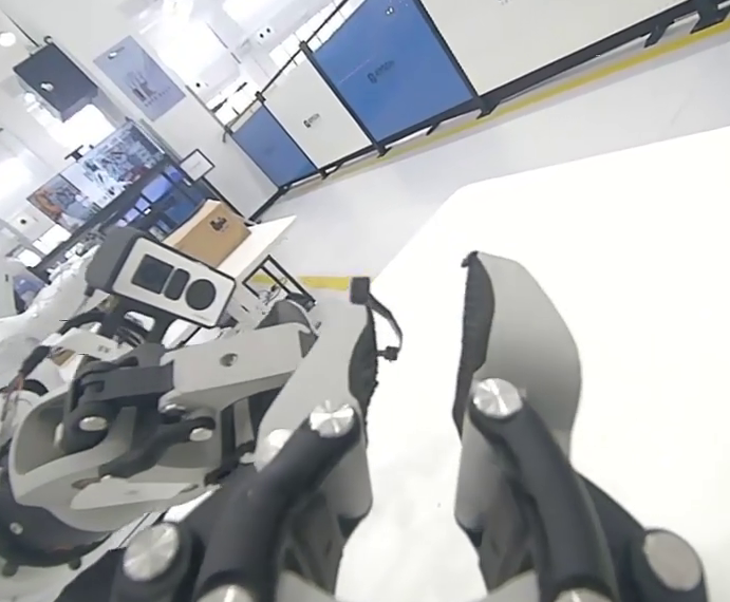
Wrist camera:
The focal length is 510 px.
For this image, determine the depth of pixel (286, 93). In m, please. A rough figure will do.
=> 4.2
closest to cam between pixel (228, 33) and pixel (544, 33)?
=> pixel (544, 33)
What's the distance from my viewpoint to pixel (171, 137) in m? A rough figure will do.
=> 5.0
